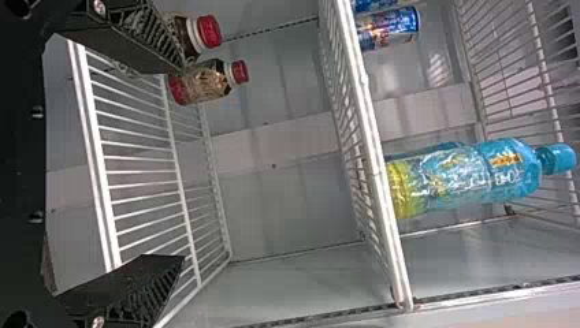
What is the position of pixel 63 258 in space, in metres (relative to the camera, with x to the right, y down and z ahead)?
(-0.557, 0.233, 0.710)

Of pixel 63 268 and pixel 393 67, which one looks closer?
pixel 393 67

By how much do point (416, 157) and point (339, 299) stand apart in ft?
0.63

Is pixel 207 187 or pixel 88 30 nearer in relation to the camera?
pixel 88 30

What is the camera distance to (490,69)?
567mm

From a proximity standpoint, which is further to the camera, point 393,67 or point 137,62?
point 393,67

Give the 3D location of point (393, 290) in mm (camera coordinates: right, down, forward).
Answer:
(94, 122, 282)

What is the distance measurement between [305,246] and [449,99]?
0.42 m

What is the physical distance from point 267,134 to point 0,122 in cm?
56.5

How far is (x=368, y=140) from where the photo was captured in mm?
279

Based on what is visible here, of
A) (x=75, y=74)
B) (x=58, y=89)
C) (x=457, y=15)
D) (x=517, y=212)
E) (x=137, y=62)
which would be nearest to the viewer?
(x=137, y=62)

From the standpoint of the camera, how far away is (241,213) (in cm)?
65.0

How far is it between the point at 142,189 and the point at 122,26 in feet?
1.93

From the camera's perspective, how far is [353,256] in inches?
20.36

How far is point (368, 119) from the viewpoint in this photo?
28.0cm

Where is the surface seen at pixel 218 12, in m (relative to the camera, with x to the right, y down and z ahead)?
(-0.138, -0.271, 0.534)

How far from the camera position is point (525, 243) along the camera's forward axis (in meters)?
0.42

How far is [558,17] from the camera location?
581 mm

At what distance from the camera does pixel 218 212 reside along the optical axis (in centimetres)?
63.4

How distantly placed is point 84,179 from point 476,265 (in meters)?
0.77

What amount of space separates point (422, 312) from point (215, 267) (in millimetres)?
423

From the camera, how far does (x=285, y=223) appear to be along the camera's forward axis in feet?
2.10

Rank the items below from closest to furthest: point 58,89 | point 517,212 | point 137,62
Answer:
point 137,62, point 517,212, point 58,89
